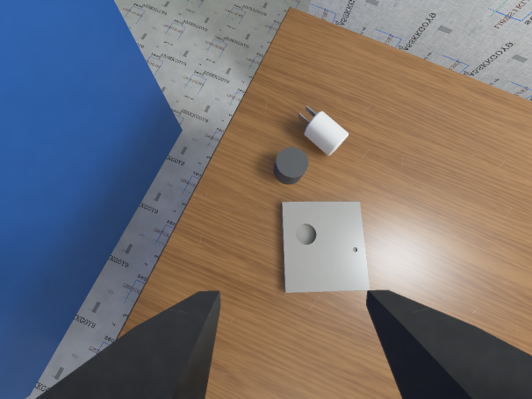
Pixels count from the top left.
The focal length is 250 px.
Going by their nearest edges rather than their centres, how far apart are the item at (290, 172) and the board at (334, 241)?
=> 2cm.
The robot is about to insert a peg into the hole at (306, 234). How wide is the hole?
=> 2cm.
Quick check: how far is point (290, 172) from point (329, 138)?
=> 6cm.
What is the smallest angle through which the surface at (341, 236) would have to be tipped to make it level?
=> 0°.
